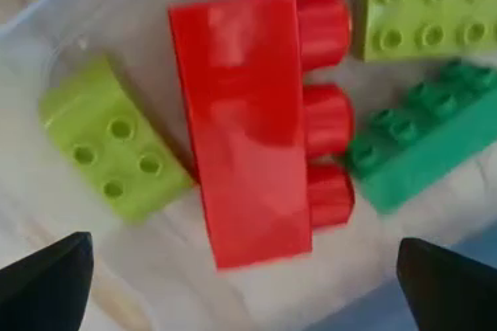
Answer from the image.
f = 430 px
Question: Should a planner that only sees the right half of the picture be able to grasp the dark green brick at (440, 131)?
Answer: yes

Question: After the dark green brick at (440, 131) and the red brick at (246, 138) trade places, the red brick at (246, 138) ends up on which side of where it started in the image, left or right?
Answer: right

